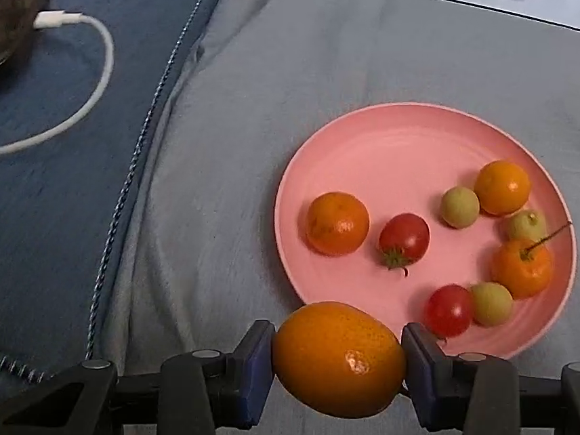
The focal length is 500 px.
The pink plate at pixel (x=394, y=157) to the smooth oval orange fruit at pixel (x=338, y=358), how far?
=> 24.9 cm
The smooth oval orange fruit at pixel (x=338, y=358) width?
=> 3.6 cm
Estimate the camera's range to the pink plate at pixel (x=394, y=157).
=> 35.8 cm
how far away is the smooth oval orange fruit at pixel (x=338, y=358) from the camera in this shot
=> 12.5 cm
